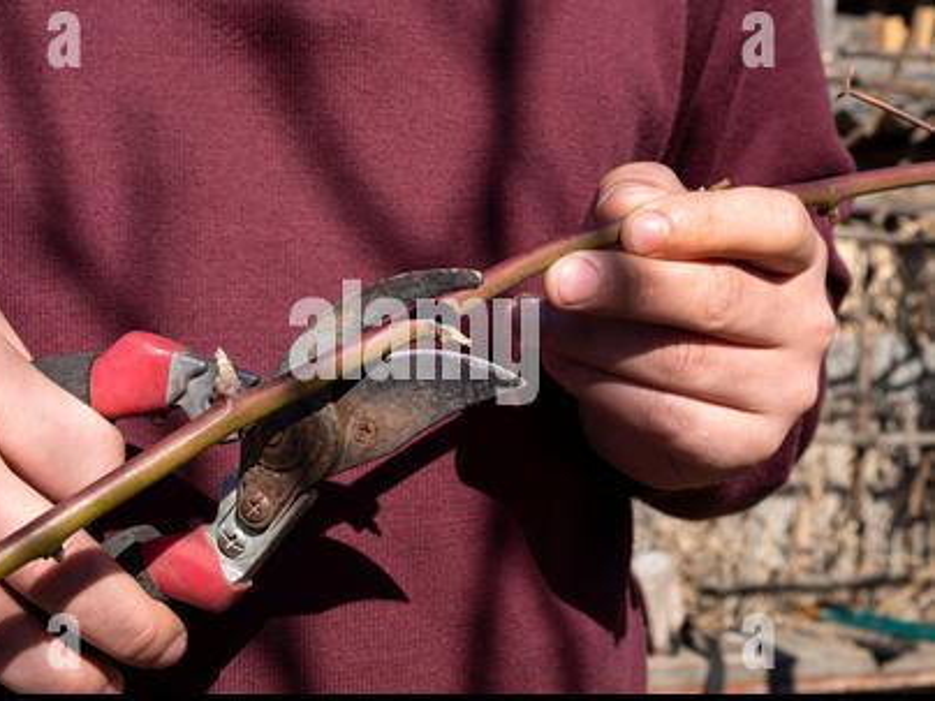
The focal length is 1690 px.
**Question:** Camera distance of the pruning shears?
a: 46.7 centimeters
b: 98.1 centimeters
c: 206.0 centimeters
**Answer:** a

